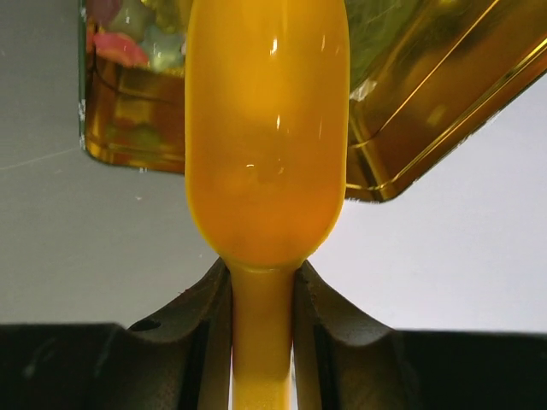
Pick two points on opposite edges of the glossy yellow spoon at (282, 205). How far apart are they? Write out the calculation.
True size ≈ 5.3 cm
Edge pixels: (189, 205), (341, 205)
Size in the image = 341 - 189 = 152 px
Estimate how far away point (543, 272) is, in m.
0.377
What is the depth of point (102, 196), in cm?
25.0
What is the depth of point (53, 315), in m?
0.367
